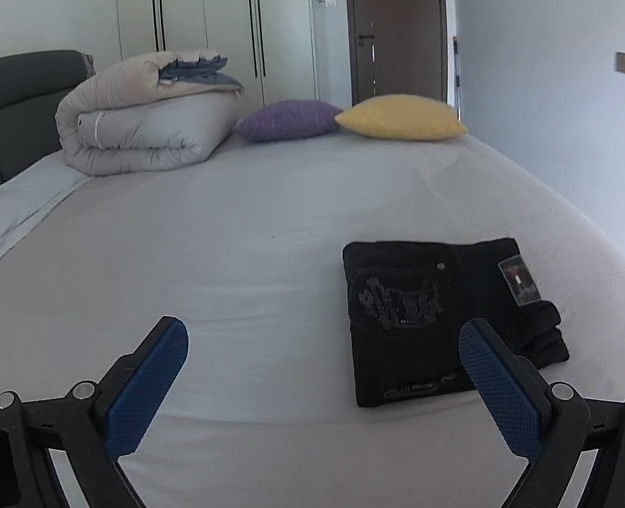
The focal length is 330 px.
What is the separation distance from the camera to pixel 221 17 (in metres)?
2.058

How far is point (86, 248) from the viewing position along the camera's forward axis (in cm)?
62.7

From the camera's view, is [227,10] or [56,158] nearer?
[56,158]

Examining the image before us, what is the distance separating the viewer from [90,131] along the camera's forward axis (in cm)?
86.7

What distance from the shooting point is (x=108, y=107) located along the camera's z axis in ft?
2.785

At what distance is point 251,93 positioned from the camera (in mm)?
2420

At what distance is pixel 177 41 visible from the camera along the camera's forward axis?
2.120 m

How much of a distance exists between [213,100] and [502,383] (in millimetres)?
1202

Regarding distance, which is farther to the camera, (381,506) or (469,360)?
(381,506)

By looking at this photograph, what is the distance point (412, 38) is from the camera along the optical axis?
256.5 cm

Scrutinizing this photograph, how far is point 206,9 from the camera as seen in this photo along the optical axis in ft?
6.570

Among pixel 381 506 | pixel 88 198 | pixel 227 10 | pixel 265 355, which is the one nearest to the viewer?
pixel 381 506

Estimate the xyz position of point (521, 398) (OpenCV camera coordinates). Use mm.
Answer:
(52, 38, 65)

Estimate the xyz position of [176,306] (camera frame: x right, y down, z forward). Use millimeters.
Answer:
(-207, 82, 463)

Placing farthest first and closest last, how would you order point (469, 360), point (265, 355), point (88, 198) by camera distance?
1. point (88, 198)
2. point (265, 355)
3. point (469, 360)

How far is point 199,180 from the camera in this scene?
2.974ft

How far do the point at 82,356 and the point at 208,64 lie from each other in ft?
3.548

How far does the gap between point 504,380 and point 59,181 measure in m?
1.365

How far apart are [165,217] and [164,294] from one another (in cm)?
29.6

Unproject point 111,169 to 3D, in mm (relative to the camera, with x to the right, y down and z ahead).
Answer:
(-712, -284, 974)

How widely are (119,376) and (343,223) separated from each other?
57.4cm

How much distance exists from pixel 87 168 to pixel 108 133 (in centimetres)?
19.5
